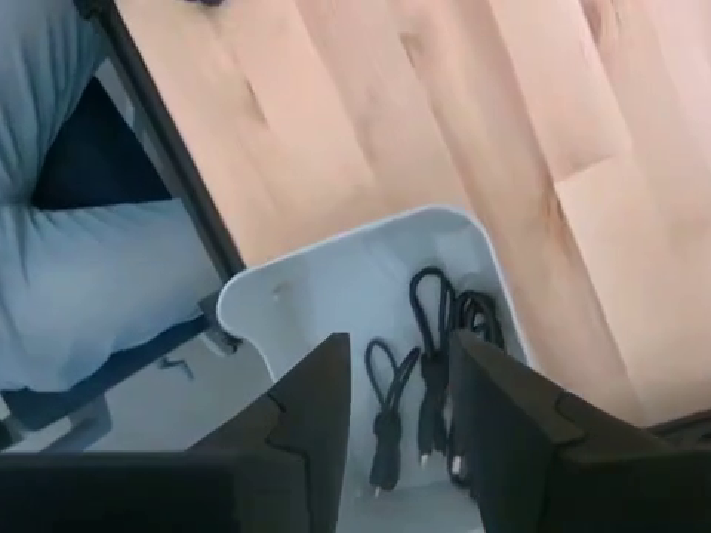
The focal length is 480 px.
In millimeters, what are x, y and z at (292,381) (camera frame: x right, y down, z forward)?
(-10, 19, 77)

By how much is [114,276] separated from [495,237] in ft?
1.75

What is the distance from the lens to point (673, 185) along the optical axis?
0.26 metres

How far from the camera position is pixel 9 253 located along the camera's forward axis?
1.973ft

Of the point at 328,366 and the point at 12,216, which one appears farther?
the point at 12,216

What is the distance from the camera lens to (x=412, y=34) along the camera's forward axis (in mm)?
273

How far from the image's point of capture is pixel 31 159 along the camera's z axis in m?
0.63

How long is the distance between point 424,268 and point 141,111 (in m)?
0.21

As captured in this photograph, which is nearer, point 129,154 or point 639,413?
point 639,413

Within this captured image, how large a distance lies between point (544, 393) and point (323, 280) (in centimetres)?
24.3

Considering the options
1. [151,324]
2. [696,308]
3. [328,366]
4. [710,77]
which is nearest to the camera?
[328,366]

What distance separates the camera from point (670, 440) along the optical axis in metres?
0.28

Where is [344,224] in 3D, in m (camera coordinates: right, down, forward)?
(-0.007, -0.026, 0.305)

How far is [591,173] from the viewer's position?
27.1cm

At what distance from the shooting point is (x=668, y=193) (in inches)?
10.43

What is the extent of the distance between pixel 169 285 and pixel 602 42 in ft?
1.93

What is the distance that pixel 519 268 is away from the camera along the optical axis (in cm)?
29.0

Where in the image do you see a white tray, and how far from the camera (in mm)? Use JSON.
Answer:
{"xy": [331, 282], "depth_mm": 312}
